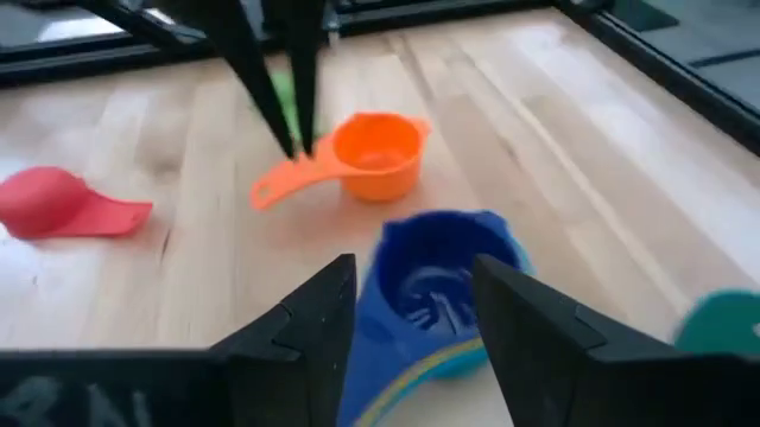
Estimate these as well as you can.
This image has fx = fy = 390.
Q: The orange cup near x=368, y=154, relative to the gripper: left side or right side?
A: left
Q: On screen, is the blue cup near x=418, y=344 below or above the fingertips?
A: below
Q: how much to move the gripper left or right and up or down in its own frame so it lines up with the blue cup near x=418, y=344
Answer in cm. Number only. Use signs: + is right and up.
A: [0.7, -6.2]
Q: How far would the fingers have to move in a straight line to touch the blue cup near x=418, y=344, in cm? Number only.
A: 7.7
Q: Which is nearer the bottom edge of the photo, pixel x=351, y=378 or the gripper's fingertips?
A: pixel x=351, y=378
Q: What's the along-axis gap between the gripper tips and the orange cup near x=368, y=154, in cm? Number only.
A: 22.4
